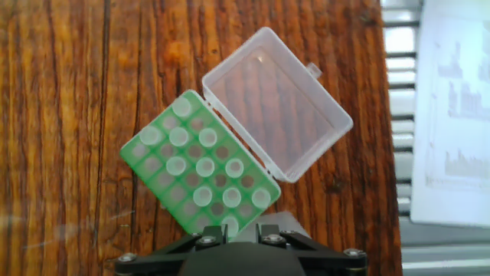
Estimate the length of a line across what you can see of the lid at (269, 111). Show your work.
Real size ≈ 9.2 cm
Opposite edges: (241, 136), (311, 74)
Size in the image = √((311 − 241)² + (136 − 74)²) = 94 px
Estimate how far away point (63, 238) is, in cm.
43.0
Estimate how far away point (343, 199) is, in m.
0.435
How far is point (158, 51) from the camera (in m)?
0.440
